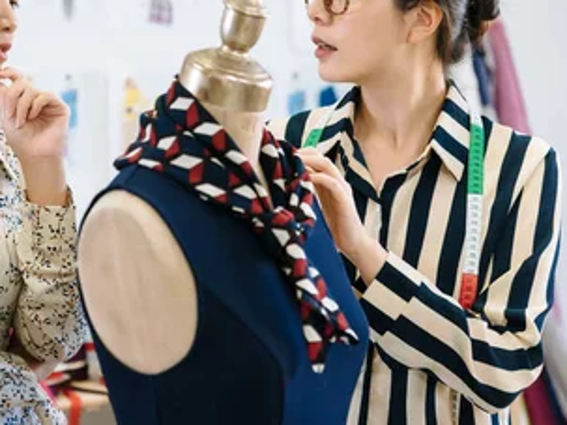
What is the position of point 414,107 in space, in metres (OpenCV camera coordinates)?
(0.19, -0.15, 1.76)

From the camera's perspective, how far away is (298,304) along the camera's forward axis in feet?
3.82

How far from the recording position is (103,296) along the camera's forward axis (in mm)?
1113

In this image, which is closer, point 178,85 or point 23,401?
point 178,85

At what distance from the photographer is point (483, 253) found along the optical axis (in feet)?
5.51

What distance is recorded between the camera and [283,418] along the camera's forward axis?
1139mm

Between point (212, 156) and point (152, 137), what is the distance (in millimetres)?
61

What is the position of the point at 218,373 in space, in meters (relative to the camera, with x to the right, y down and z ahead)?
(-0.06, 0.15, 1.11)

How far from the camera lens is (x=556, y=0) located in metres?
4.10

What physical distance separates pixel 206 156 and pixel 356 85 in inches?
26.8

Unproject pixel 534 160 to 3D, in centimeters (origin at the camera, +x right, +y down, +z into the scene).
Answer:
(35, -7, 171)

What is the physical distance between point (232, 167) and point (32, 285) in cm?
52

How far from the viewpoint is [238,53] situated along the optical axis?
46.1 inches

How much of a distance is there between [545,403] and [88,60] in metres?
1.77

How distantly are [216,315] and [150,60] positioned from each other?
2.33 meters

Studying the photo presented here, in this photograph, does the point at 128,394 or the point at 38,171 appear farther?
the point at 38,171

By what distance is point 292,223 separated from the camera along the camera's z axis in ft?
3.84

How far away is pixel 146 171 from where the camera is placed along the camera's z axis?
1.13 meters

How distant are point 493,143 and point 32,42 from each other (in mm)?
1782

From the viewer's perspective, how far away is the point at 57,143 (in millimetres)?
1559
